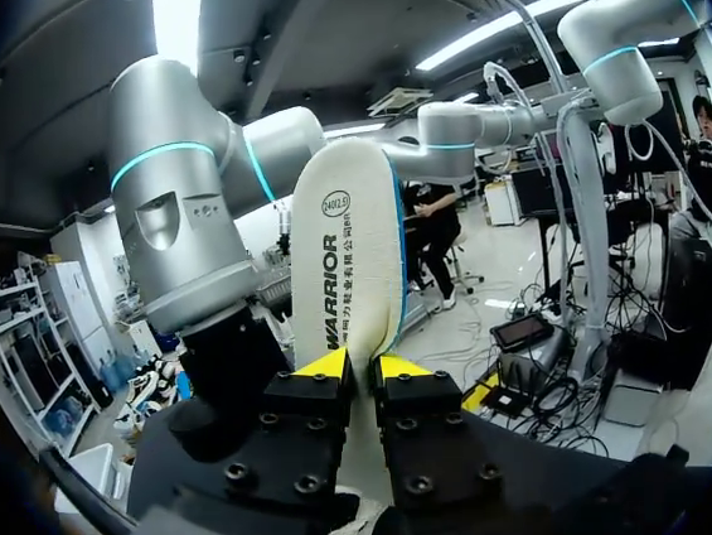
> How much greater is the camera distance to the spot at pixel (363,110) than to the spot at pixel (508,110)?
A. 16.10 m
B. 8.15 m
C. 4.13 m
C.
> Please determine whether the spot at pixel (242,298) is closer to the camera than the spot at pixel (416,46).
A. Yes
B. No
A.
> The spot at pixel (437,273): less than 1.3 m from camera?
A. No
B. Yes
A.
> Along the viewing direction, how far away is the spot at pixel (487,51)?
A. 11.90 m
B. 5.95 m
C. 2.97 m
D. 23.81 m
C.
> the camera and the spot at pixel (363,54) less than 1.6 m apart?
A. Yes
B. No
B.
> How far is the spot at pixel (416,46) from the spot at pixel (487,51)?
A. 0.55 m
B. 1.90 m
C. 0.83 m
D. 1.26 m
D.
